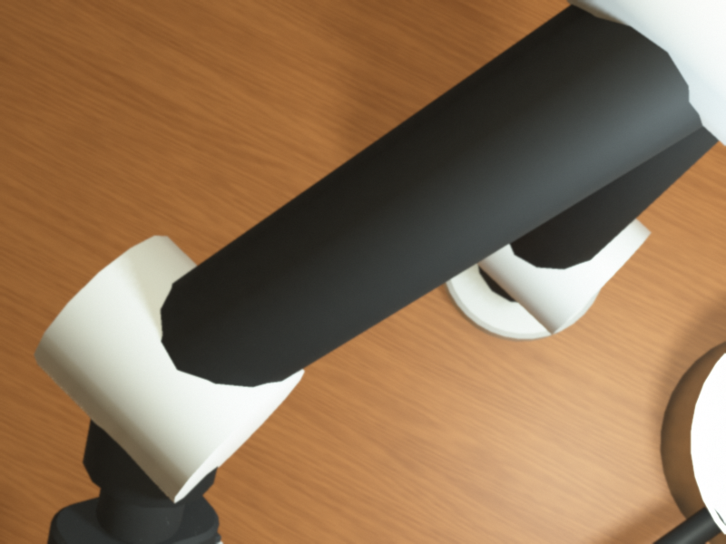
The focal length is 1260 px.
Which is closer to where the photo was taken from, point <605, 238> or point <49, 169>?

point <605, 238>

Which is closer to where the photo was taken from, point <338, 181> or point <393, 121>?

point <338, 181>

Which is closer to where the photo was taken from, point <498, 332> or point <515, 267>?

point <515, 267>

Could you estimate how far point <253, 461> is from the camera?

40.9 inches

